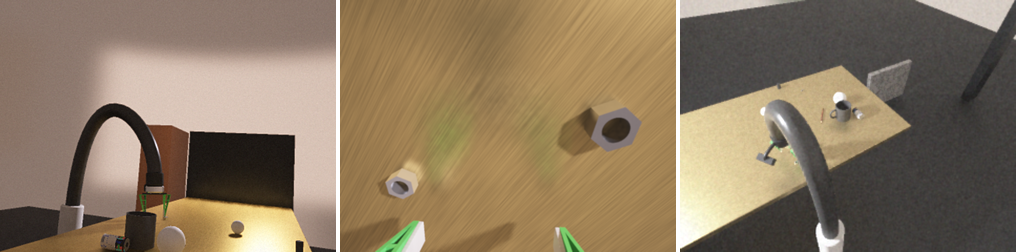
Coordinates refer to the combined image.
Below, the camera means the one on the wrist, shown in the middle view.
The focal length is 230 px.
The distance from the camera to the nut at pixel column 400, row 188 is 12cm.
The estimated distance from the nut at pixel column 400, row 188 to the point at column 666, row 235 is 16cm.
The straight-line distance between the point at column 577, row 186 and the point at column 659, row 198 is 5cm.
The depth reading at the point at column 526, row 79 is 10cm.
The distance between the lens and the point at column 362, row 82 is 10cm.
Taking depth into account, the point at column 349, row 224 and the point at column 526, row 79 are 13cm apart.
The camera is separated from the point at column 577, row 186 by 13cm.
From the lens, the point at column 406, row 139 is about 11cm away.
